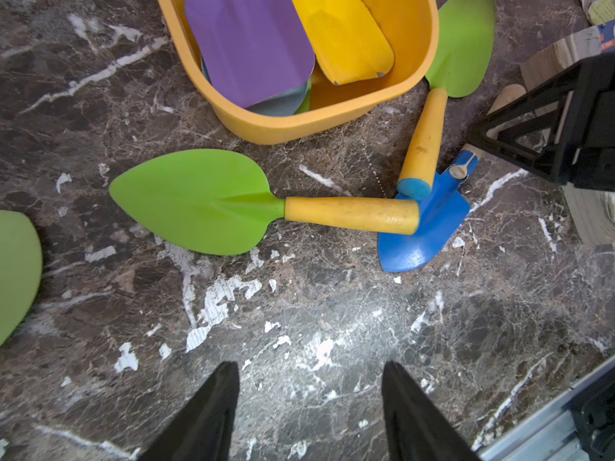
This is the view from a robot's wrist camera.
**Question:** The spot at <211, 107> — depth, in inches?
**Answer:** around 7.8 in

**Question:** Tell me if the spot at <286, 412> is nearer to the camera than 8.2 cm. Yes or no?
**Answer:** no

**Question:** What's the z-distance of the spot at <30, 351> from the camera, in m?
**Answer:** around 0.167 m

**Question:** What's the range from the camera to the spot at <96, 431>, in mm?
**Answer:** around 173 mm

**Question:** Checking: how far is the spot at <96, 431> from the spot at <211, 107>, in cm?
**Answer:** around 22.5 cm

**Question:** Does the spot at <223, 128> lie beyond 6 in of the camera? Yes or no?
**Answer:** yes

